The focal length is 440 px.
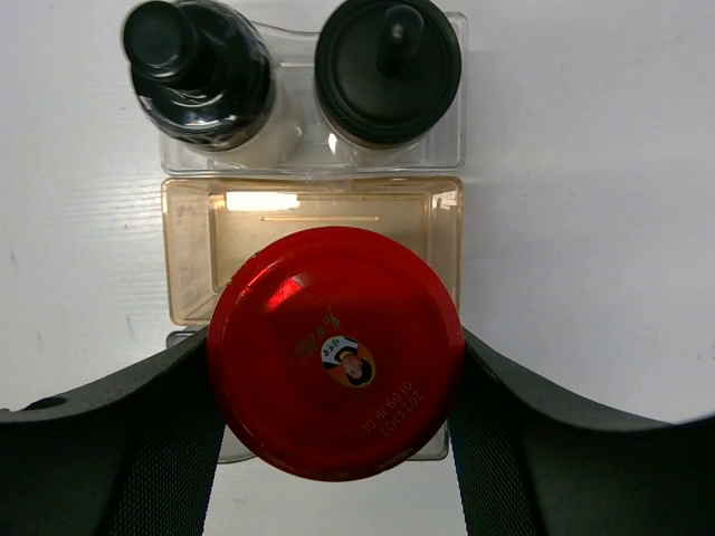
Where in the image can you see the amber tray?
(213, 239)

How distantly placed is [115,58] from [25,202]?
4.44 inches

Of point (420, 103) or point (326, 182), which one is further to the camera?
point (326, 182)

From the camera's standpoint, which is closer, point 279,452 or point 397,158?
point 279,452

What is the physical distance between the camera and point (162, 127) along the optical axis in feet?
0.60

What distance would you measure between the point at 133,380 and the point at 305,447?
0.04 m

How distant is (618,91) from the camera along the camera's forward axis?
28.3cm

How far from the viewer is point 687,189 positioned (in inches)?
11.58

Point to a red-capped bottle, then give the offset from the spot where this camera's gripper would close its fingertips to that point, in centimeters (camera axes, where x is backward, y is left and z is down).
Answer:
[325, 324], offset (4.3, 0.1, -0.5)

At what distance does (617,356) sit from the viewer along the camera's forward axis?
0.31m

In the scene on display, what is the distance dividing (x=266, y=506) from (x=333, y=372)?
27.2cm

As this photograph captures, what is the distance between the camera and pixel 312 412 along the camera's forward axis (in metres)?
0.11

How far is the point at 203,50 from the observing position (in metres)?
0.15

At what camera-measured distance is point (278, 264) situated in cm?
10.5

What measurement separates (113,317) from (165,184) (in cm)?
12.6

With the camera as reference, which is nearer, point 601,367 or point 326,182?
point 326,182

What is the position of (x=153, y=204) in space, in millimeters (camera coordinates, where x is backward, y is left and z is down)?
(-288, 134, -44)

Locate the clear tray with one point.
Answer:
(453, 124)

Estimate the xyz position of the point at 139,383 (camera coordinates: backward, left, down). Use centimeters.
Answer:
(-8.7, 4.4, 2.3)

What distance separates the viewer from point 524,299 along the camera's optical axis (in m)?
0.30
